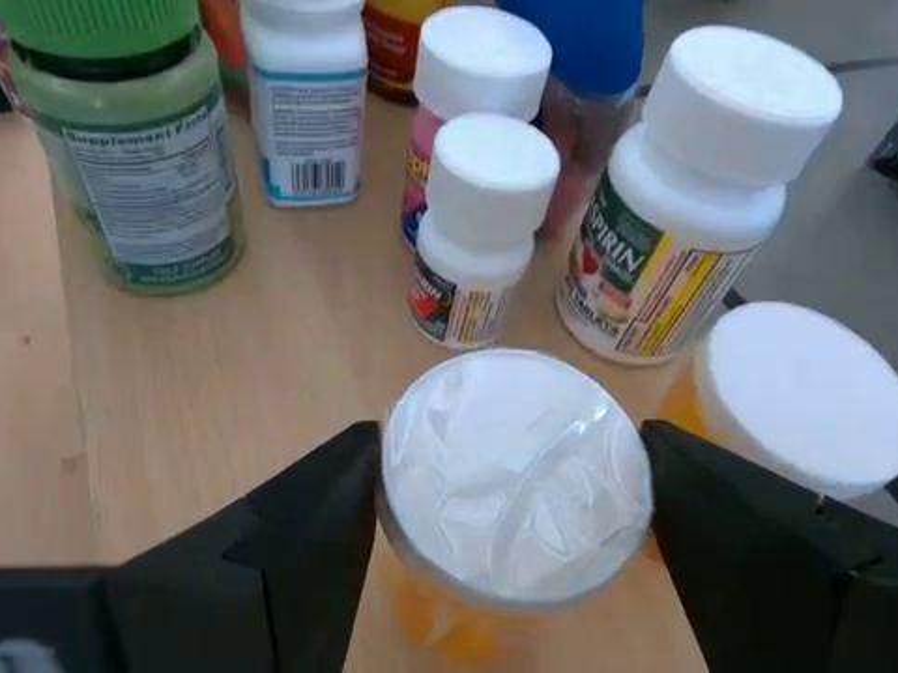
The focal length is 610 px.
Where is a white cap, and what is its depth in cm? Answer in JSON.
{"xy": [743, 101], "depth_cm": 13.3}
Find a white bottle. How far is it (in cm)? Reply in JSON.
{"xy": [304, 34], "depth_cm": 17.7}
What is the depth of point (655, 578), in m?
0.16
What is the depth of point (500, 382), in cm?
10.5
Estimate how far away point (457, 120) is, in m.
0.16
